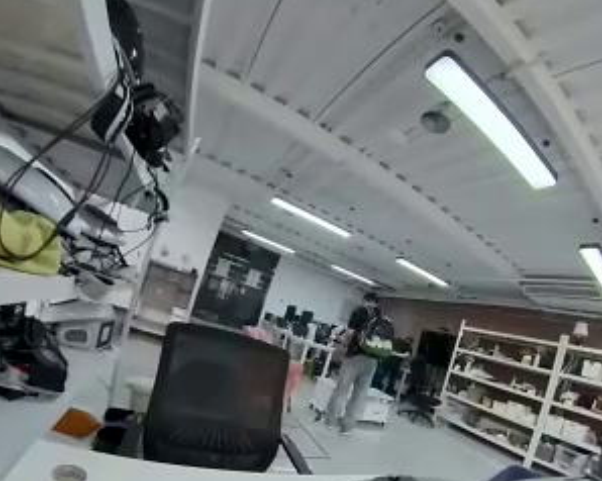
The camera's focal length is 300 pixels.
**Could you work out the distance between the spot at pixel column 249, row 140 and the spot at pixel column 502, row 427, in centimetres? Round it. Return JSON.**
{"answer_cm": 538}

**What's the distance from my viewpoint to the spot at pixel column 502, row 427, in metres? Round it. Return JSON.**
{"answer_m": 3.34}

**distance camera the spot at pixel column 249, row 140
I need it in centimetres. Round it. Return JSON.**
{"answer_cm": 382}

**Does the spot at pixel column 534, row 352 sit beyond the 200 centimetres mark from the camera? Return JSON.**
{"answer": true}

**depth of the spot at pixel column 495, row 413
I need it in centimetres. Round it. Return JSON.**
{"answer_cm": 343}

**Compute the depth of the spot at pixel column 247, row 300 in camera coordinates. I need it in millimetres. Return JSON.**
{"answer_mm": 4902}

